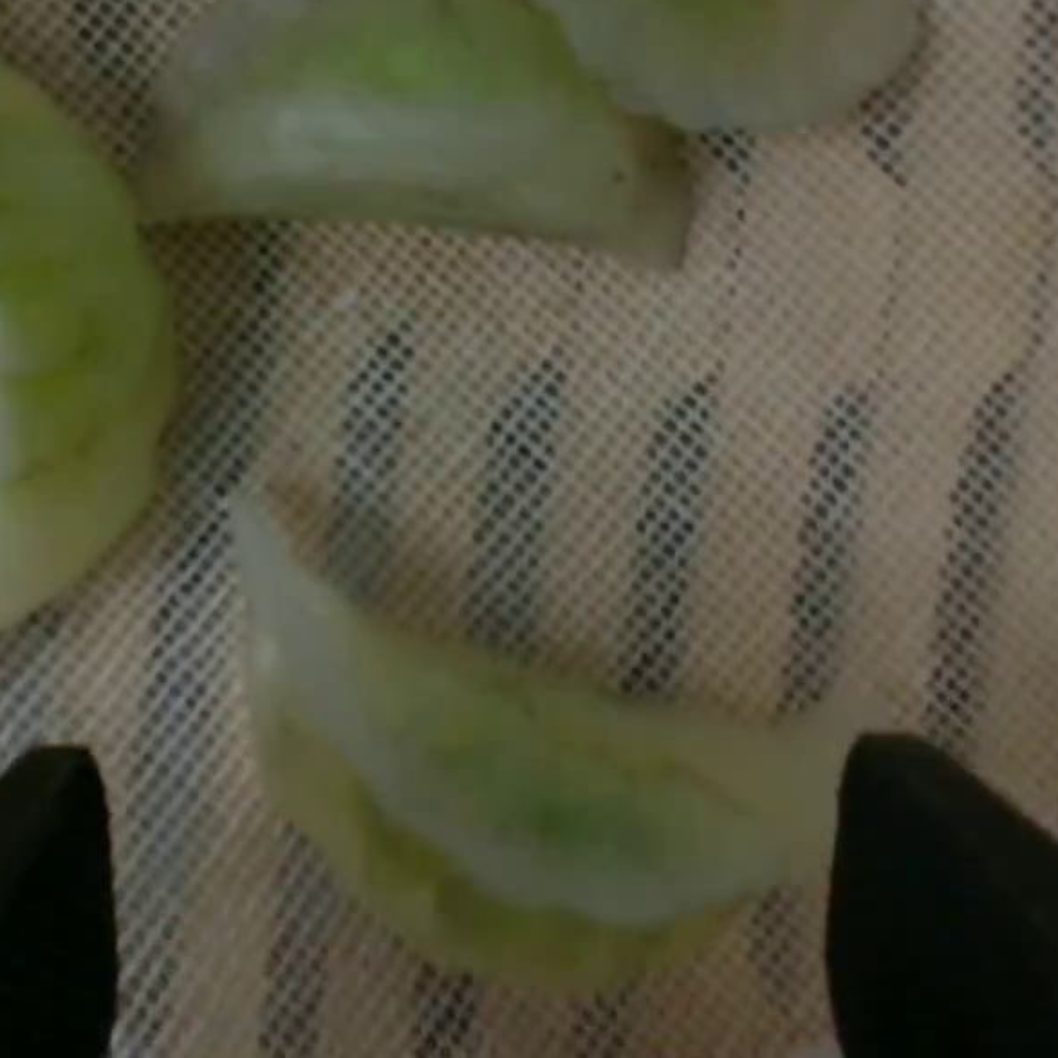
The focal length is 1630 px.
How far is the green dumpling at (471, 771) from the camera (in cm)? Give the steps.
Actual size ≈ 5.2 cm
Edge pixels: (246, 690), (789, 885)
Apparent size = √((789 − 246)² + (885 − 690)²) = 577 px
Depth = focal length × actual size ÷ apparent size = 1630 × 5.2 ÷ 577 = 14.7 cm
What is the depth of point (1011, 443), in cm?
15.2
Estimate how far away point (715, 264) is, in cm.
14.8
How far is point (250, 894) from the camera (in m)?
0.148
